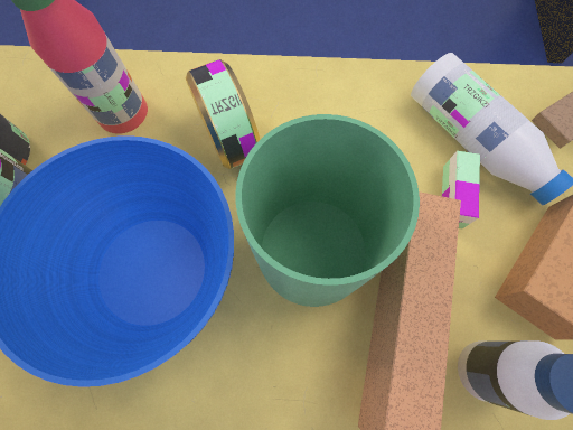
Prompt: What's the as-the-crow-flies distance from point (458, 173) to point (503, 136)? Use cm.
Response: 4.5

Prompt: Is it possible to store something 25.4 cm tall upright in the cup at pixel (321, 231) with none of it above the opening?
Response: No

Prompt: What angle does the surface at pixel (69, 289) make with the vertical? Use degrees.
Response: 28

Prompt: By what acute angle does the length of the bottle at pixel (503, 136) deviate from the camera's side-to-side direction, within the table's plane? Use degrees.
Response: 53

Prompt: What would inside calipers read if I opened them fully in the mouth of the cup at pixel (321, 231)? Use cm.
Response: 9.0

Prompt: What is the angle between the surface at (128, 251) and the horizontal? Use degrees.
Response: 0

